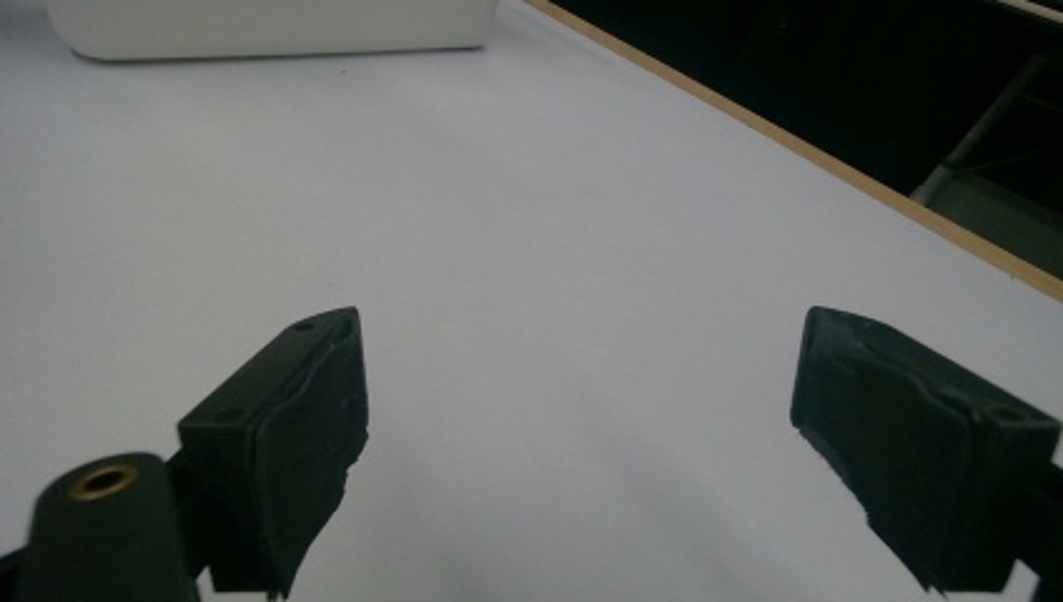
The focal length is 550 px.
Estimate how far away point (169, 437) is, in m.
0.150
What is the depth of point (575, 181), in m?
0.304
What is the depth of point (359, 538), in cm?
14.2
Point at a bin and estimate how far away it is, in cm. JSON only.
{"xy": [274, 31], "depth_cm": 31.6}
